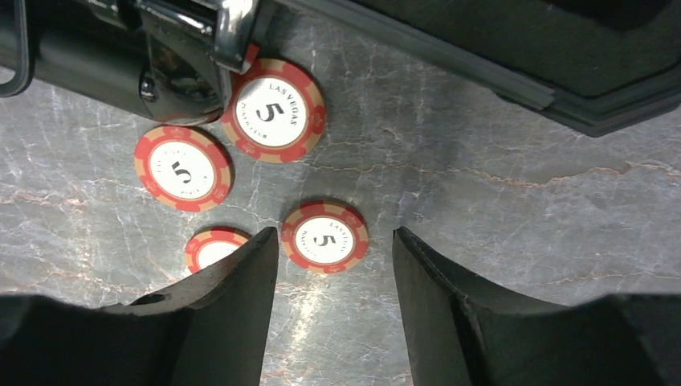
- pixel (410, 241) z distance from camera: 12.2 centimetres
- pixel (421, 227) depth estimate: 15.5 centimetres
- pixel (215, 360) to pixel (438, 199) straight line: 10.6 centimetres
